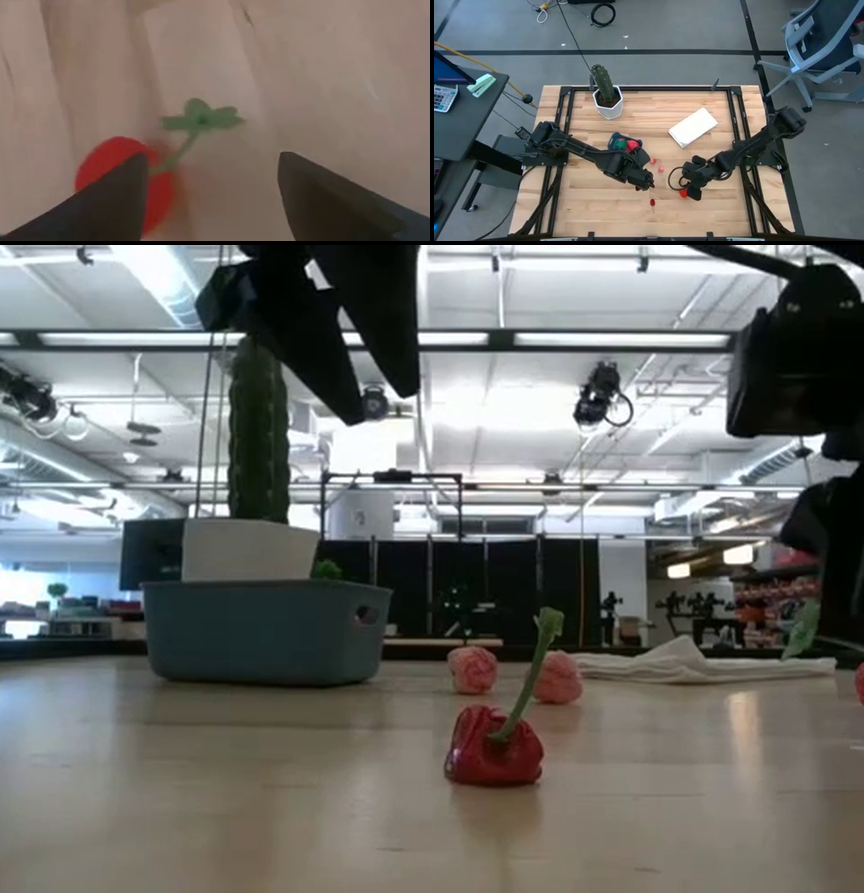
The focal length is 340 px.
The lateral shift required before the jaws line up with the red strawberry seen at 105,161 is four centimetres to the left.
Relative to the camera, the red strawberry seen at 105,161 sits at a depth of thirteen centimetres.
